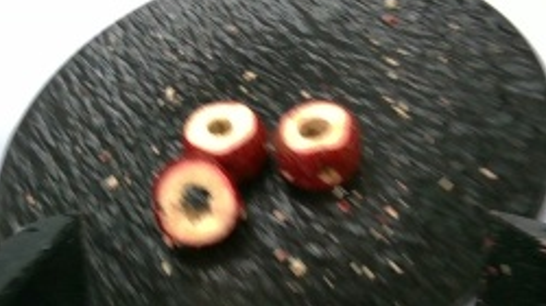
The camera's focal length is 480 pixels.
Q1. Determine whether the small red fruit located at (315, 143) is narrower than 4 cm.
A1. Yep.

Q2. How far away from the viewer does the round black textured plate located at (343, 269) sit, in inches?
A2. 5.7 in.

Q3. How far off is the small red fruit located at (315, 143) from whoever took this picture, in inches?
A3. 6.2 in.

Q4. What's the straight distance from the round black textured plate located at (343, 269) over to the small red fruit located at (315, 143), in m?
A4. 0.042 m.

